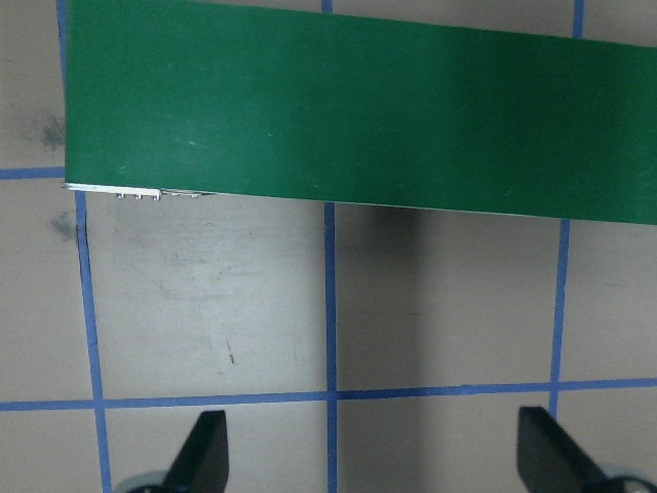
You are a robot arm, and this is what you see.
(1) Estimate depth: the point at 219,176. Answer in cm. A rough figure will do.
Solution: 39 centimetres
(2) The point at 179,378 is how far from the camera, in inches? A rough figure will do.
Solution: 19 inches
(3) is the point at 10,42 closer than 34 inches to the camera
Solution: Yes
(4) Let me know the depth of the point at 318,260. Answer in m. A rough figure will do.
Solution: 0.48 metres
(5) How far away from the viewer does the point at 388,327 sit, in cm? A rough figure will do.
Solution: 50 centimetres
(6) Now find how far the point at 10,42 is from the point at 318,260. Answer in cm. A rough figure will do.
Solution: 35 centimetres
